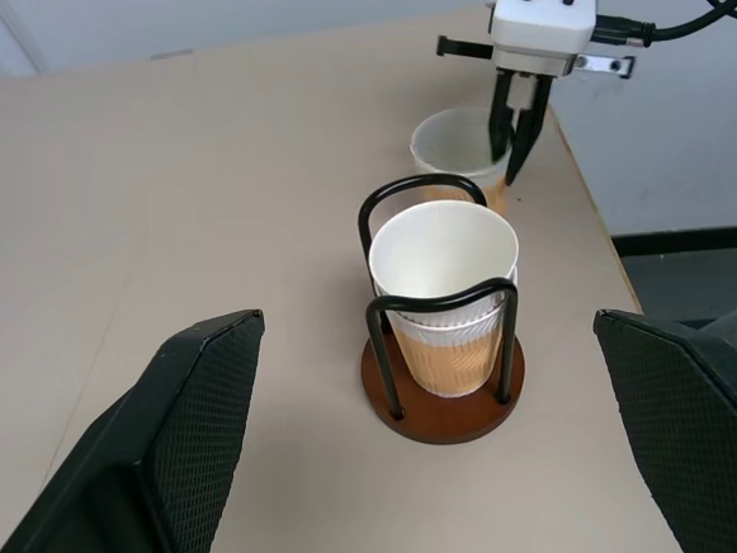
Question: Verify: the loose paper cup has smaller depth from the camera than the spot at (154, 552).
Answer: no

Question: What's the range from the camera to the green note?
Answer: I don't see any green note in this image.

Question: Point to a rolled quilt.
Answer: I'd need a view that shows the rolled quilt, and this one doesn't.

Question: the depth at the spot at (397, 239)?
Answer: 267 mm.

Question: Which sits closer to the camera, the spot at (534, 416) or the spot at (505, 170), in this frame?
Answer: Should be the spot at (534, 416).

